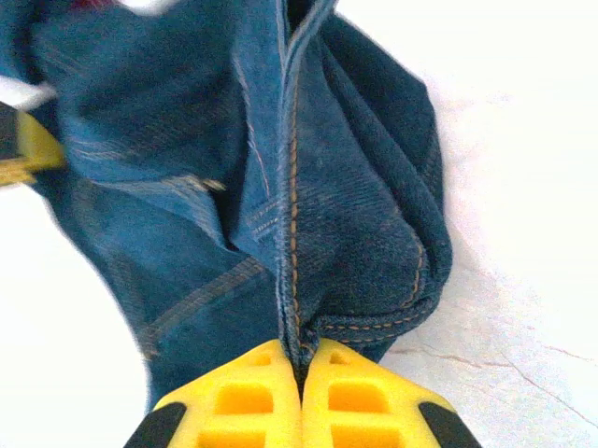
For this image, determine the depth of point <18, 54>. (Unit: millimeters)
Its depth is about 329 millimeters.
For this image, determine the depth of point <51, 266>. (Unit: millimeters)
Its depth is about 338 millimeters.
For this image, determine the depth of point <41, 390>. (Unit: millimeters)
Its depth is about 314 millimeters.
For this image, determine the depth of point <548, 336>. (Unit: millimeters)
Its depth is about 148 millimeters.
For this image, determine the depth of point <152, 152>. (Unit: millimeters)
Its depth is about 176 millimeters.
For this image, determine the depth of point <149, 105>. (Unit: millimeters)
Its depth is about 174 millimeters.
